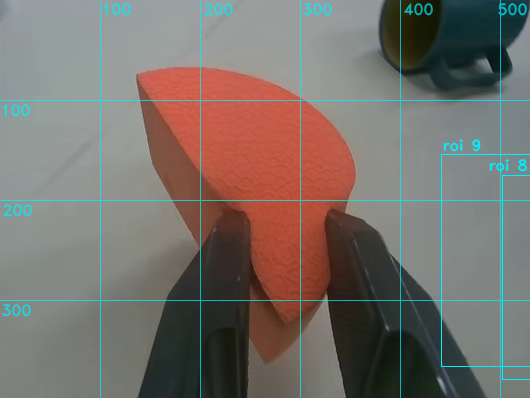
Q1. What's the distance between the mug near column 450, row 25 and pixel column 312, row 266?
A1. It comes to 10.1 in.

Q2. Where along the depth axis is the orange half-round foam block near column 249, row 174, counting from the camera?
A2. The depth is 3.9 in.

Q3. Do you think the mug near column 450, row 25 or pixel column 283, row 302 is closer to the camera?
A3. Pixel column 283, row 302, it seems.

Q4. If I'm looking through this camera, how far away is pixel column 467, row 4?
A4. I'd say 10.1 in.

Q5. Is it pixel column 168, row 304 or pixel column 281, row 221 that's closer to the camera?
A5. The closer one is pixel column 168, row 304.

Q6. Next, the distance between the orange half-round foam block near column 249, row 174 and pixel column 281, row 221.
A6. That's roughly 0.7 in.

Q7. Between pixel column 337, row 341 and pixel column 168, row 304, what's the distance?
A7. About 1.5 in.

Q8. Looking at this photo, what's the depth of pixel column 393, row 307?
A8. Close to 2.4 in.

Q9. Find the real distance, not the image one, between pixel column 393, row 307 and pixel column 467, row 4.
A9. 11.1 in or so.

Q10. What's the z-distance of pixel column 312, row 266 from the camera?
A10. Estimated at 3.5 in.

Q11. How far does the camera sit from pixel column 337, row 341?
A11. Pixel column 337, row 341 sits about 3.1 in away.

